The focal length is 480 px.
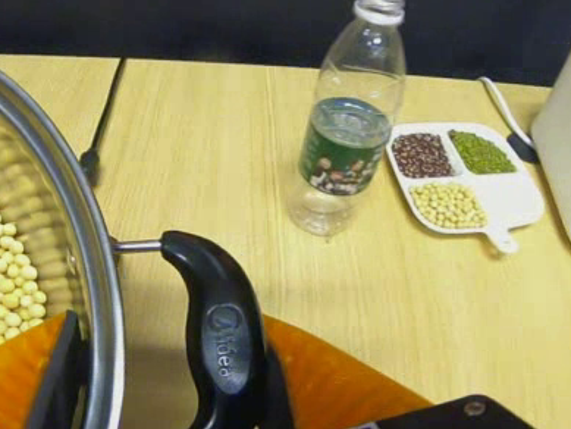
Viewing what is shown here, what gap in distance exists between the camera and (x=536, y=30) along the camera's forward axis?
65.8cm

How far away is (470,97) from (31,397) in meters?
0.616

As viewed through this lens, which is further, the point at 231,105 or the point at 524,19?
the point at 524,19

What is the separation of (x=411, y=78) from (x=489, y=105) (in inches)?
4.53

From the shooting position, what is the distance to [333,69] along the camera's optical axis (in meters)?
0.299

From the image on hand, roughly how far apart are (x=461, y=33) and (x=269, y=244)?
0.511 m

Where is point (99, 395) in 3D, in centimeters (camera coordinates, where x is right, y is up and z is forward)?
(-4.0, -5.2, 10.1)

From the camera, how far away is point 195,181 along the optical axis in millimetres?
411

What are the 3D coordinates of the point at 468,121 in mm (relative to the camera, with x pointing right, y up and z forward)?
(228, 113, 538)

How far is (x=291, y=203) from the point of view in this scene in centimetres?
39.2

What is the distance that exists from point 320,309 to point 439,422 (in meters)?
0.269

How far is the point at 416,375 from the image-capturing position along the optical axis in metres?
0.312

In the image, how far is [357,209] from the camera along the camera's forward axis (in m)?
0.386

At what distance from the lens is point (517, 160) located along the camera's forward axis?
0.465m

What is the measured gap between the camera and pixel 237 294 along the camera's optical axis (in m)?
0.125

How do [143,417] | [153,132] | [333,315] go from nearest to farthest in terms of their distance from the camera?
1. [143,417]
2. [333,315]
3. [153,132]

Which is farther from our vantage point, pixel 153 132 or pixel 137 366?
pixel 153 132
